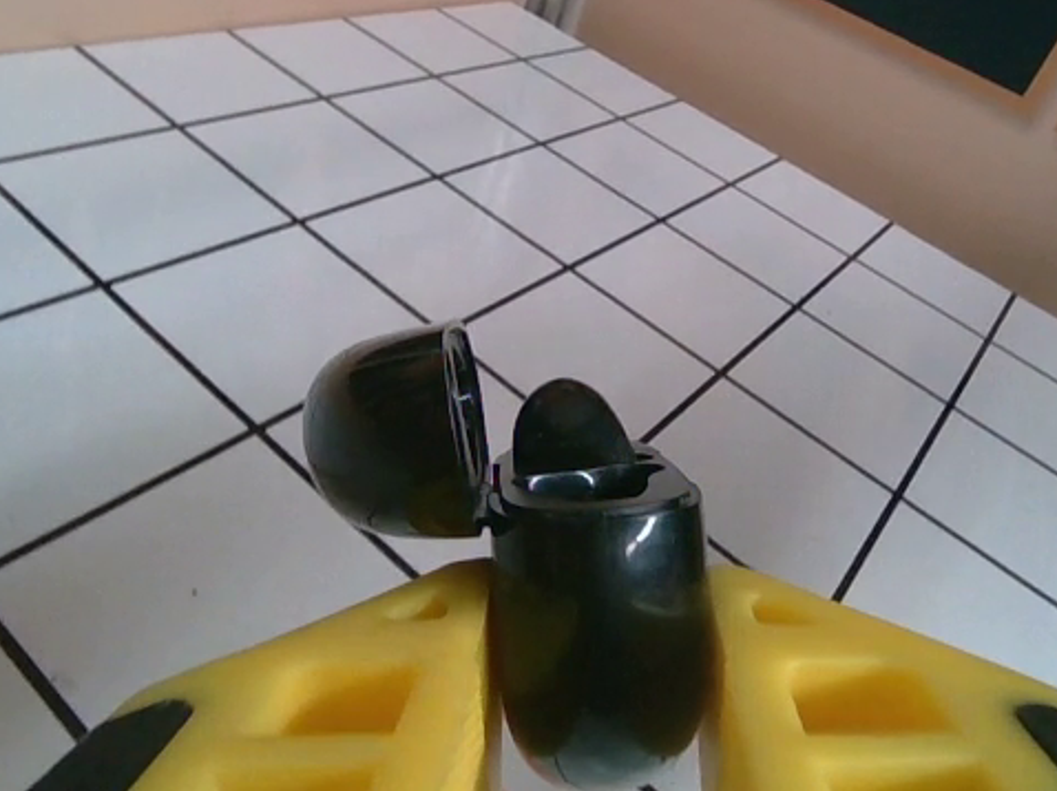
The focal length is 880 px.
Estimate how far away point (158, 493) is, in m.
0.29
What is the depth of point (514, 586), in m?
0.08
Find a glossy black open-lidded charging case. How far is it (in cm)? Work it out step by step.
Location: (602, 617)
Endpoints: (391, 337), (695, 731)
Span in the image = √((695 − 391)² + (731 − 337)²) = 498 px
Actual span ≈ 4.5 cm
Depth = focal length × actual span ÷ span in the image = 880 × 4.5 ÷ 498 = 8.0 cm
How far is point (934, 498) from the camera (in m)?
0.41
